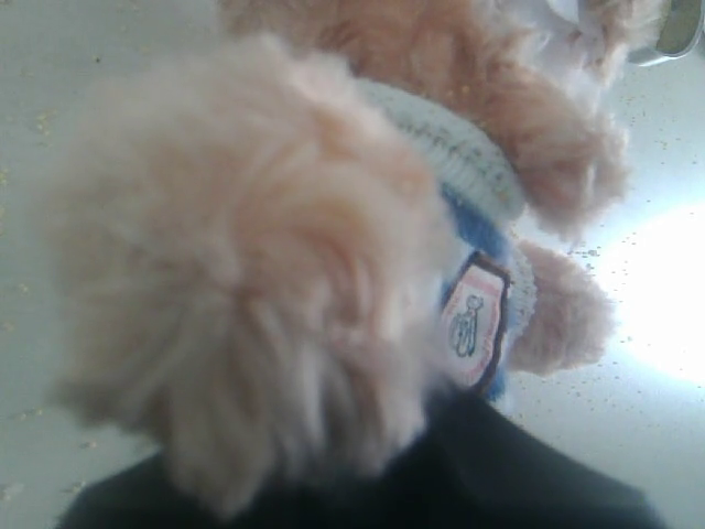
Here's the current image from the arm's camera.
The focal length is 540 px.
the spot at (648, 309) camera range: 407 millimetres
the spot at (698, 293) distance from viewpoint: 457 millimetres
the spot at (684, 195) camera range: 450 millimetres
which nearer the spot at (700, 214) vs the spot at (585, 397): the spot at (585, 397)
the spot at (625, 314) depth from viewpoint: 387 millimetres
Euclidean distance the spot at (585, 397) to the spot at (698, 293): 181 millimetres
